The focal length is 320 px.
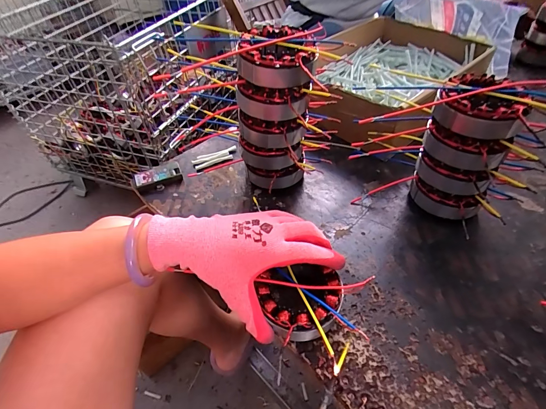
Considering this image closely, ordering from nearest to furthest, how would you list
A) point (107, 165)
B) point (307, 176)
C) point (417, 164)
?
point (417, 164)
point (307, 176)
point (107, 165)

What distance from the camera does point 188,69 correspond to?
1380mm

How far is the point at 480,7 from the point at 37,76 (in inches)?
47.52

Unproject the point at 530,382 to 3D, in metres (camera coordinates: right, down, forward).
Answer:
(0.228, 0.158, 0.279)

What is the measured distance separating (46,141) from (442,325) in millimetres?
1384

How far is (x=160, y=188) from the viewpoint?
466 mm

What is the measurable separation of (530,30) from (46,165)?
1769 mm

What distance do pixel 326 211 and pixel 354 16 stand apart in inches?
30.70

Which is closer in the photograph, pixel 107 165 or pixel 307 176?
pixel 307 176

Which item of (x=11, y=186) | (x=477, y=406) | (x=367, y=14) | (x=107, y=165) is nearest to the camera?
(x=477, y=406)

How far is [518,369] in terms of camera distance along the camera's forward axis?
287 millimetres

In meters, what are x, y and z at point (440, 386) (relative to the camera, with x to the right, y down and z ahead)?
(0.149, 0.161, 0.280)

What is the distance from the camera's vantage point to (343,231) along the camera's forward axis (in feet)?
1.319

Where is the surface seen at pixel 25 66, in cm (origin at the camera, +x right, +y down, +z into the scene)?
(-77.3, -43.1, 98.9)

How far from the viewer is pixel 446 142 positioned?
34.4cm

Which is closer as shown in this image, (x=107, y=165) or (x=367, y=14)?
(x=367, y=14)

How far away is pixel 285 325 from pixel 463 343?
17.4 centimetres

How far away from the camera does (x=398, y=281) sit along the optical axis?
0.350 meters

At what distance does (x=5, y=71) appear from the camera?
1.003 meters

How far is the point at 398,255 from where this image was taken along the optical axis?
1.226ft

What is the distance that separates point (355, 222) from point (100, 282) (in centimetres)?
29.6

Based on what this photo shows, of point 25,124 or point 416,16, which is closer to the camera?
point 416,16

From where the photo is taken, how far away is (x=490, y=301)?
1.082 feet
